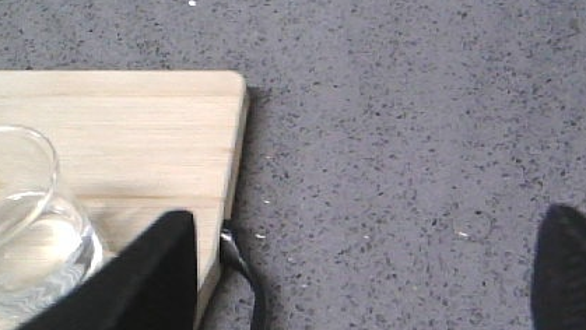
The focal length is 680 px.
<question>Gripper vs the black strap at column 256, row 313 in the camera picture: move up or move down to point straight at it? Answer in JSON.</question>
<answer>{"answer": "down"}</answer>
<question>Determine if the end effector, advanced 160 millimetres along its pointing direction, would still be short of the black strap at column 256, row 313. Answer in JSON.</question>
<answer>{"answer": false}</answer>
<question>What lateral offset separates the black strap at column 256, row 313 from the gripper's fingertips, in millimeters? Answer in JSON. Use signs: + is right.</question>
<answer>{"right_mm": -44}</answer>
